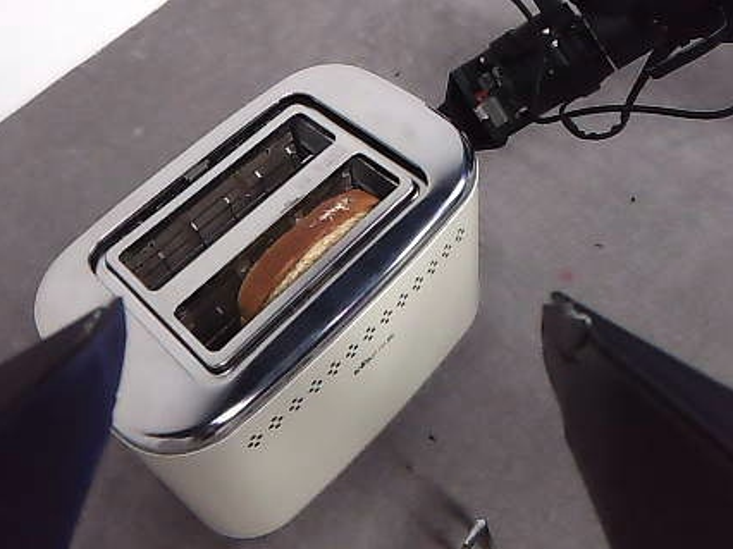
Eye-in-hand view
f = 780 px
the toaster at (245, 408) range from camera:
37.3 cm
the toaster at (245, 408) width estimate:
24.6 cm
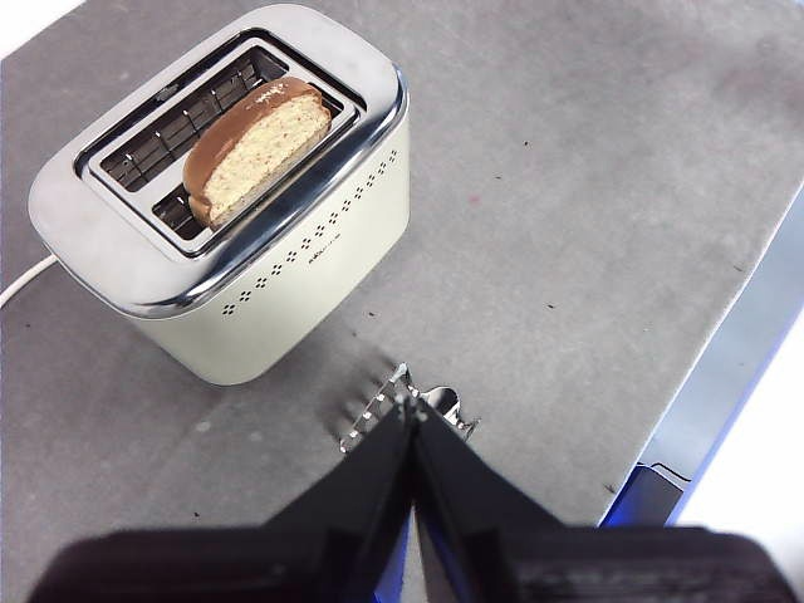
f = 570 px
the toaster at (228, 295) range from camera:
35.7 cm
